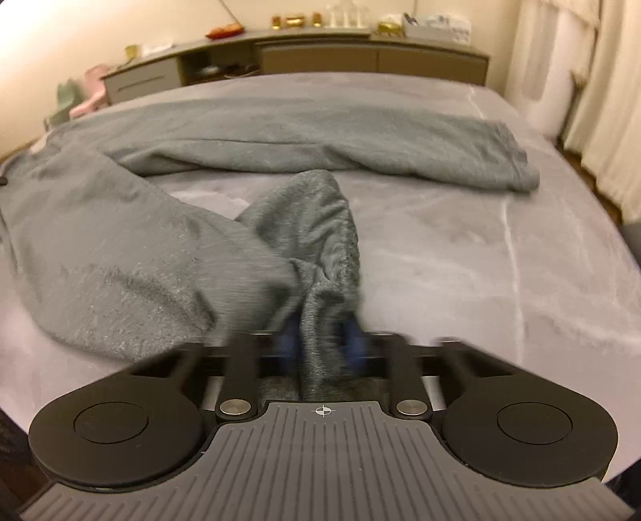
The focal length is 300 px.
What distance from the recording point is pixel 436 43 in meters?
1.184

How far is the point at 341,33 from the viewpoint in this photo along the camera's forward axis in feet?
3.746

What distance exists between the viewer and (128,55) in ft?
4.525

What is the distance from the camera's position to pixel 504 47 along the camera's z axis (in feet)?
4.130

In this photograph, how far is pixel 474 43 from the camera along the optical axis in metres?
1.293

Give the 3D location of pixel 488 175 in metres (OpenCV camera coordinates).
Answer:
(0.167, -0.085, 0.272)

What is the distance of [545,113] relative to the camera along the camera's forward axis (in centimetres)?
116.9

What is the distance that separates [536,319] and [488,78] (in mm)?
1907

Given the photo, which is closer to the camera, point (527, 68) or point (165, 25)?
point (527, 68)

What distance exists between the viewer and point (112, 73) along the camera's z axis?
4.036ft

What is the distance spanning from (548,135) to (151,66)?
90.53 inches

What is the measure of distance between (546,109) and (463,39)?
23.96 inches

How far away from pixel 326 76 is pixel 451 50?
1070 mm

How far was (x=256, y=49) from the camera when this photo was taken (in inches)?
47.06

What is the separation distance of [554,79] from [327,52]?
1193 millimetres

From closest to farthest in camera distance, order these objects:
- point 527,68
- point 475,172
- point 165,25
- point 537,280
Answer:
point 537,280, point 475,172, point 527,68, point 165,25

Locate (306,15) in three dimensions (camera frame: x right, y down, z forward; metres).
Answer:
(-0.124, -1.386, 1.302)

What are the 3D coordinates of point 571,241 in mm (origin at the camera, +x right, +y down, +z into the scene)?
(256, -16, 237)

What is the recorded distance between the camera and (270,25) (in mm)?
1356

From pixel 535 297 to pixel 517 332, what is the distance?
0.142 feet

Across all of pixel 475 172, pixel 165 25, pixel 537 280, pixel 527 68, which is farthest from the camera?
pixel 165 25

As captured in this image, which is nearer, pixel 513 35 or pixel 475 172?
pixel 475 172

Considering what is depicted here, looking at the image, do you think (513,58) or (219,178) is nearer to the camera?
(219,178)
